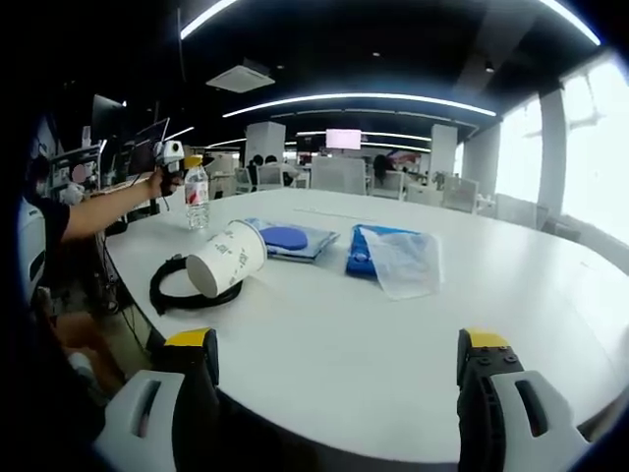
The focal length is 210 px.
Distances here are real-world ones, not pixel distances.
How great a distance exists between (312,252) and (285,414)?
25.7 centimetres

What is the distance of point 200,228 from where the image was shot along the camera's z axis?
43.6 cm

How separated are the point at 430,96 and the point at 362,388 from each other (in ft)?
15.501

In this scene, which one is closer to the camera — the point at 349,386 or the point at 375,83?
the point at 349,386

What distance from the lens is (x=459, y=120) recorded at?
409.8 cm

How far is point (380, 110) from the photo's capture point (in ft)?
14.603

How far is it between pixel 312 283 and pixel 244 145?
5.913 m

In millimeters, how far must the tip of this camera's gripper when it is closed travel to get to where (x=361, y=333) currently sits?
72

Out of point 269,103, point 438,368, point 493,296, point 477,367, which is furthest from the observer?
point 269,103

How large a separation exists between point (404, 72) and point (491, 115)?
2232 mm

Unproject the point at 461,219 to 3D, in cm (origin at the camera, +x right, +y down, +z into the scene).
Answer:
(55.8, -8.9, 78.3)

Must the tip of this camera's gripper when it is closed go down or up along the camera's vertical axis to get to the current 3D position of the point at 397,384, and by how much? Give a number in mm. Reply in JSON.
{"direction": "down", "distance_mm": 59}

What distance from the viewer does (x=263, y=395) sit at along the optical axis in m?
0.114

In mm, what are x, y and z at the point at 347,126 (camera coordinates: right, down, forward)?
(394, -3137, 5144)

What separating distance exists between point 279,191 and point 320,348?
3.735ft

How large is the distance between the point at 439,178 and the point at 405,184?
2.709 ft

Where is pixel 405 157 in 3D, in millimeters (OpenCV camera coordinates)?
(1989, -2266, 5196)

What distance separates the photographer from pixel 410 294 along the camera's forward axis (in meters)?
0.252

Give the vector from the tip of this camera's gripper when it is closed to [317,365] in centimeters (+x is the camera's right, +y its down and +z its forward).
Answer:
(-2.4, 4.8, 2.2)

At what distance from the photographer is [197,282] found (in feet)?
0.631

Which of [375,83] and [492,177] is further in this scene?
[492,177]

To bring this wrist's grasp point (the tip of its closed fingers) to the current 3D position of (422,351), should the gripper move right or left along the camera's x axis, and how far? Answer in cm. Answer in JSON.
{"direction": "right", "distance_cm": 7.2}

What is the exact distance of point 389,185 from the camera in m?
2.745

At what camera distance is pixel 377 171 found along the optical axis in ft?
8.896

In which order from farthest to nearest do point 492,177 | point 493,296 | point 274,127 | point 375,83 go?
point 274,127
point 492,177
point 375,83
point 493,296

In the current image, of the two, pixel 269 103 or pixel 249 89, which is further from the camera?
pixel 269 103

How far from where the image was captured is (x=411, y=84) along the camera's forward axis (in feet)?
9.466
